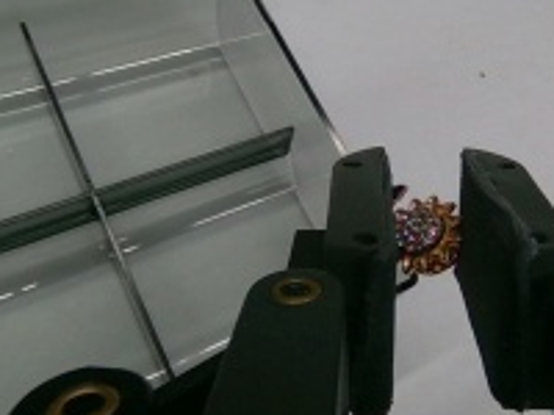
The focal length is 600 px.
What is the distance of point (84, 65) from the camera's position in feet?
0.697

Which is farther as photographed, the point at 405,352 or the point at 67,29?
the point at 67,29

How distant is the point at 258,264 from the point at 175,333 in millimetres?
32

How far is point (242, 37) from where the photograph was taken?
19.9 cm

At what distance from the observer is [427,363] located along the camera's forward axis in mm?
187

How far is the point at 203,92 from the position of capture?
0.215 metres

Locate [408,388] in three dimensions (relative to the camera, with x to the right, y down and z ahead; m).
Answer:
(0.041, 0.056, 0.184)

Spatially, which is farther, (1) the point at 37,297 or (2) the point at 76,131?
(2) the point at 76,131

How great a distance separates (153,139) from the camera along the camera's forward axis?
0.673ft

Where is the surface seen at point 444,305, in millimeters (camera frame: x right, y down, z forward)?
(56, 33, 196)

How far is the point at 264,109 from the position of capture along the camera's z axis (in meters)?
0.203

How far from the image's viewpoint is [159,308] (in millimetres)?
184

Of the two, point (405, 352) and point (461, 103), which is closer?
point (405, 352)

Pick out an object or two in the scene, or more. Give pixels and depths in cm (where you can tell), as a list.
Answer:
- clear box [56,183]
- small sparkly flower jewel [425,236]: 10.5 cm

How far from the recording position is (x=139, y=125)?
206 millimetres

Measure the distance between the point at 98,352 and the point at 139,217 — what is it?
1.63 inches

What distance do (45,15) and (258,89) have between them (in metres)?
0.078
